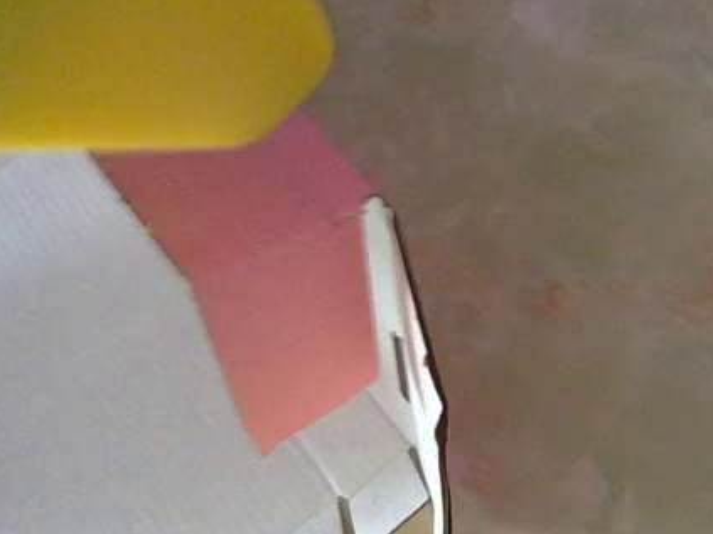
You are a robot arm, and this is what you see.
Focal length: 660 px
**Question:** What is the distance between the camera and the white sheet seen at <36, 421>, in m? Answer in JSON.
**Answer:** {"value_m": 0.239}

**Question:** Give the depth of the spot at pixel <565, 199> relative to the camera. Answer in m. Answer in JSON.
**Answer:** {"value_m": 0.209}

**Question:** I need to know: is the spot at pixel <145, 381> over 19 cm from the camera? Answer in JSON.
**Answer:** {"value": true}

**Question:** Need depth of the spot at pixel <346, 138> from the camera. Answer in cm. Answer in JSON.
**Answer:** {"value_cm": 24.2}

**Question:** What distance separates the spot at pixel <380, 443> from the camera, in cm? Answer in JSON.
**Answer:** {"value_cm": 20.1}

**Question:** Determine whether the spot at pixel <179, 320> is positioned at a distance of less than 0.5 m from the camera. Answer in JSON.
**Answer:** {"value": true}

